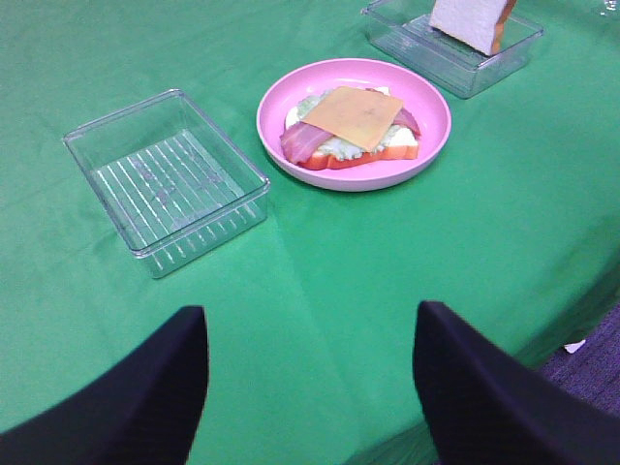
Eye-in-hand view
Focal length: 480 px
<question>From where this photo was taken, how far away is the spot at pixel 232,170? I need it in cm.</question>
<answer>50.0 cm</answer>
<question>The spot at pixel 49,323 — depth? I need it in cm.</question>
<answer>40.4 cm</answer>
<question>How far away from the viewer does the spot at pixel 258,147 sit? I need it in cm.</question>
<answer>54.0 cm</answer>
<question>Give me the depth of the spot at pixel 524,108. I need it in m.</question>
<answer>0.570 m</answer>
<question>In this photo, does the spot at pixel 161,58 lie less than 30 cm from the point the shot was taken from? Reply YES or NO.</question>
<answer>NO</answer>
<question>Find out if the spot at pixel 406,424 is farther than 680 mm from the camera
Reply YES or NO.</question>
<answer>NO</answer>
